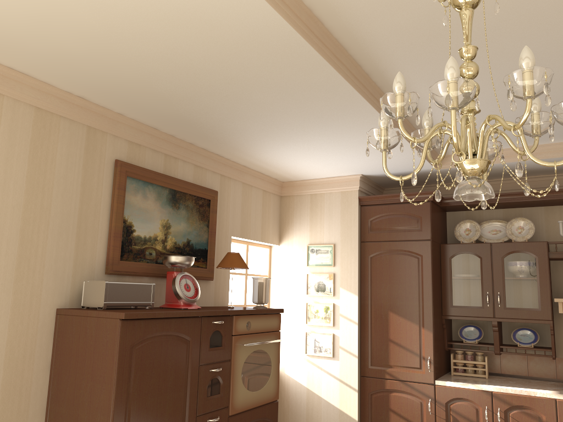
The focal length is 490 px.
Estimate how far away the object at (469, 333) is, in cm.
409.2
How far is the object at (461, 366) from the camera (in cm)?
402.0
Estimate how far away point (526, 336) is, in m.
3.849
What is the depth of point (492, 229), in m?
4.087
